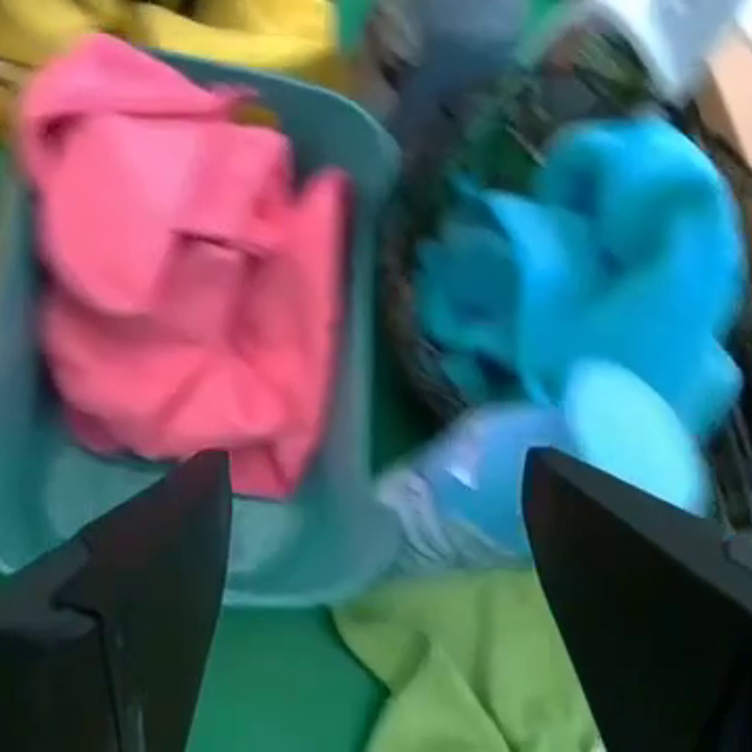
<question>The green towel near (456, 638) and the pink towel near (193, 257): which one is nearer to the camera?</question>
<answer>The pink towel.</answer>
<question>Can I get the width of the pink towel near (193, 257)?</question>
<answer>16.0 cm.</answer>
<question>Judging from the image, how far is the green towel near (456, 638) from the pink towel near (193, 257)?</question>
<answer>26.9 cm.</answer>
